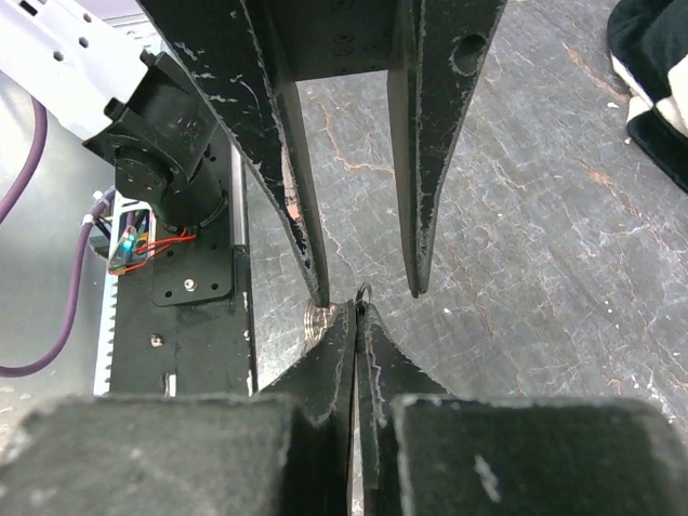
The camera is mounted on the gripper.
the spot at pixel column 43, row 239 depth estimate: 451 mm
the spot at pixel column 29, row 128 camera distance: 522 mm
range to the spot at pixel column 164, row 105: 328 mm
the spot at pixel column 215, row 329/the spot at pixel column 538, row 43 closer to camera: the spot at pixel column 215, row 329
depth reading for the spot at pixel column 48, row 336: 404 mm
